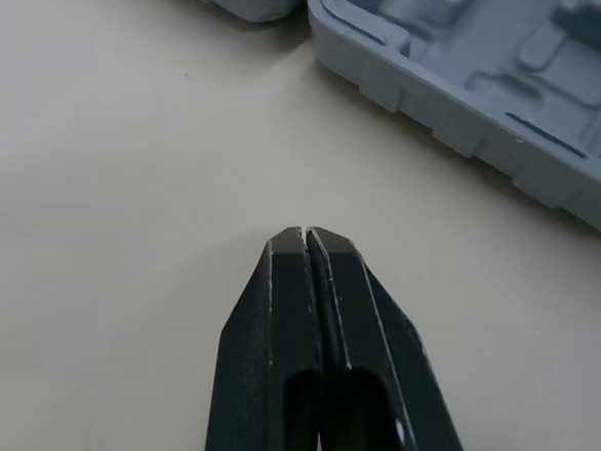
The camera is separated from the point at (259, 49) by 14.8 cm.
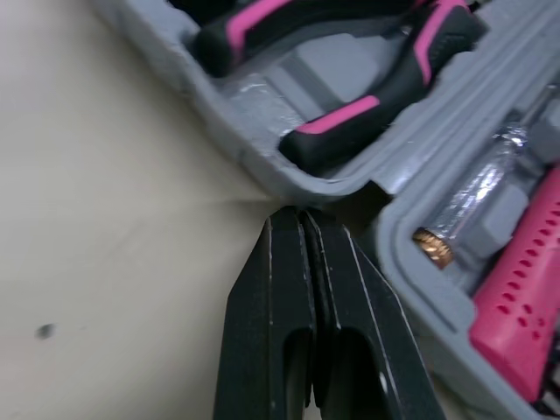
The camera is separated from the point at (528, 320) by 9.4 cm.
